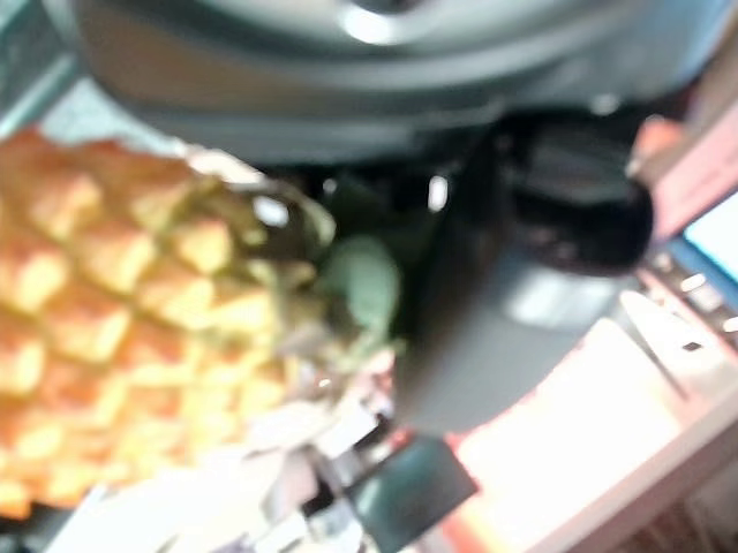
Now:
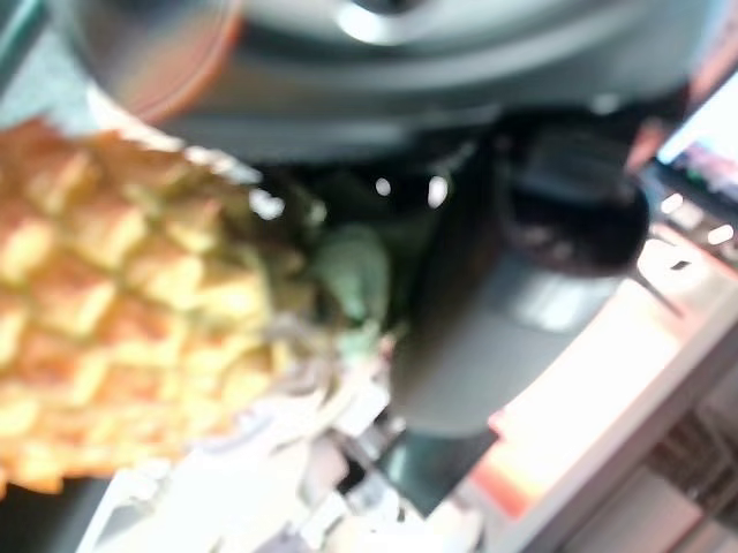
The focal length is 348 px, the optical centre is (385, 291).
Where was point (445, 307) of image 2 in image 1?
on the gripper
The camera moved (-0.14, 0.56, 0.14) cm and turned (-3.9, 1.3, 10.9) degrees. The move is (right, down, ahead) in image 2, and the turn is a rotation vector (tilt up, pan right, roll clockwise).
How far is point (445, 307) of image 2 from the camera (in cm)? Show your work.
Match in image 1: it moves with the camera, so can't triangulate
Estimated depth: about 7.7 cm
